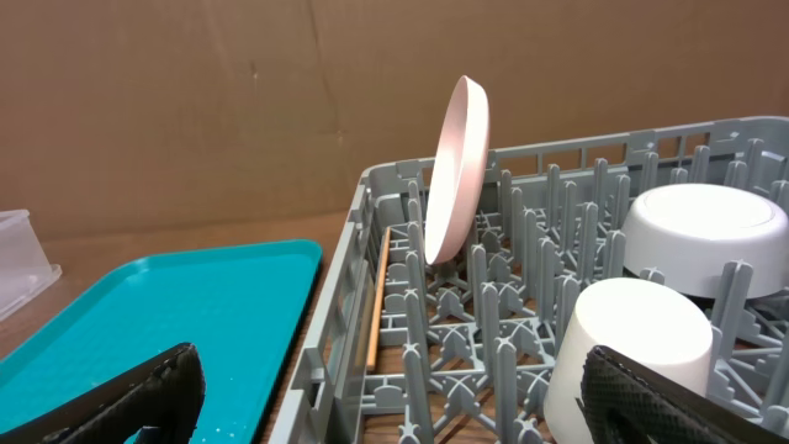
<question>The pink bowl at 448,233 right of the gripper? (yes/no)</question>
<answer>Yes.</answer>
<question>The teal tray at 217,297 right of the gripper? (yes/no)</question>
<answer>No.</answer>
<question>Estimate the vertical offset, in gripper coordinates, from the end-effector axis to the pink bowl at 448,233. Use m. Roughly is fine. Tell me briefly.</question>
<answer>Go 0.08 meters down.</answer>
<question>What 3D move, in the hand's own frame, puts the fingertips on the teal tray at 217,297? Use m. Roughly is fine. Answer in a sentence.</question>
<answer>It's 0.21 meters left, 0.21 meters down and 0.32 meters forward in the gripper's frame.</answer>
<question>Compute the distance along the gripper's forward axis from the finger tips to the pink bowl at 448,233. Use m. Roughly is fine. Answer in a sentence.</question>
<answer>The remaining forward travel before the fingers are even with the pink bowl at 448,233 is 0.22 meters.</answer>
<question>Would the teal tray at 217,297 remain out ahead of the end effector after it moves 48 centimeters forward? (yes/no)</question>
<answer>No.</answer>
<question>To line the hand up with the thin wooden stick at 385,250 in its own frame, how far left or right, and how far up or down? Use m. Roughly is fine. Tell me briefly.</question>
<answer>It's 0.01 meters left and 0.16 meters down.</answer>
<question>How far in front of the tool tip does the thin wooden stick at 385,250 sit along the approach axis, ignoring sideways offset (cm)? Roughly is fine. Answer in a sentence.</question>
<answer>The thin wooden stick at 385,250 lies ahead of the gripper tips, along the gripper axis, by 34 centimeters.</answer>
